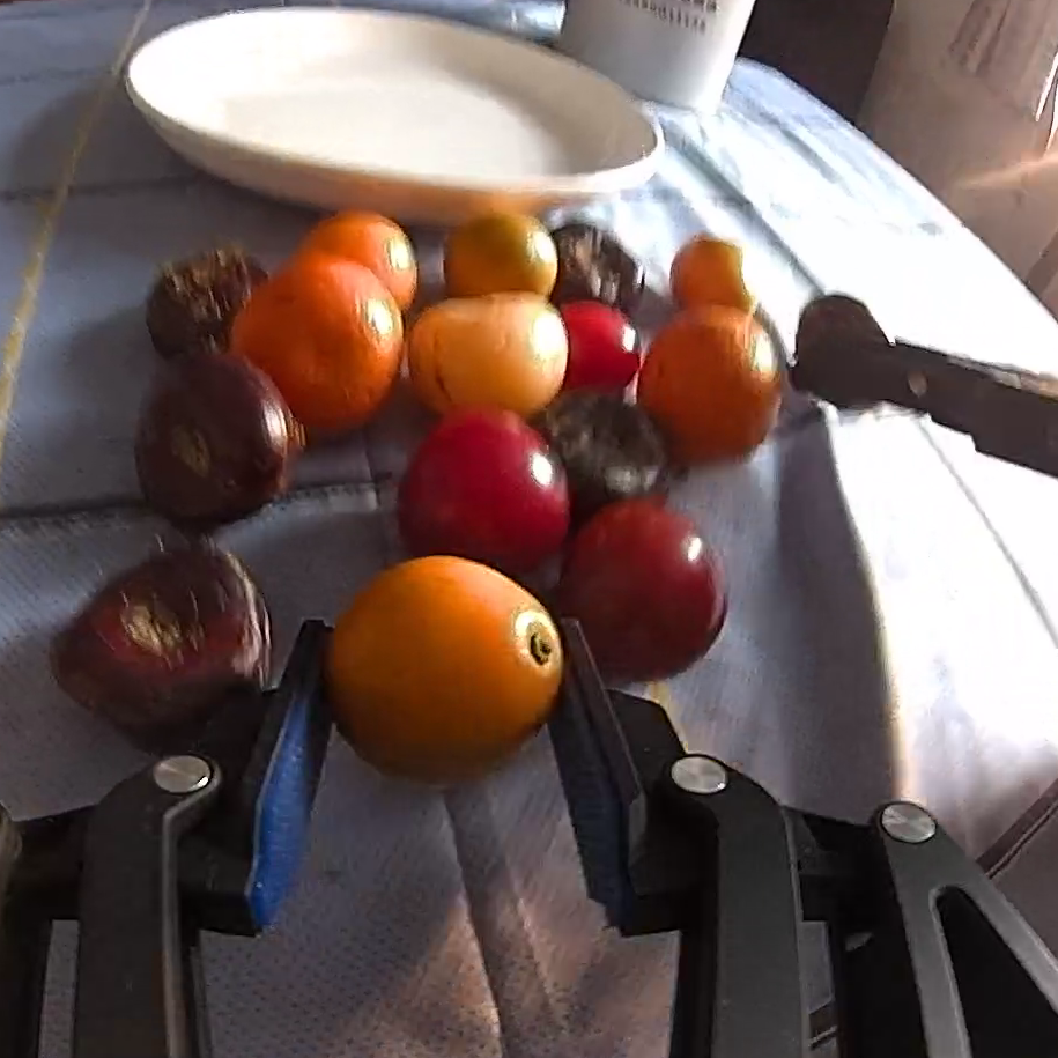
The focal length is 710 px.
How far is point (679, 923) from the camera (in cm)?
6.4
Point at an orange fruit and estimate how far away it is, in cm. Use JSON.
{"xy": [441, 665], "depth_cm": 9.7}
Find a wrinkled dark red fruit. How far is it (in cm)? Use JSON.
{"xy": [165, 643], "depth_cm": 12.3}
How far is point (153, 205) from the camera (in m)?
0.254
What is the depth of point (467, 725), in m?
0.097
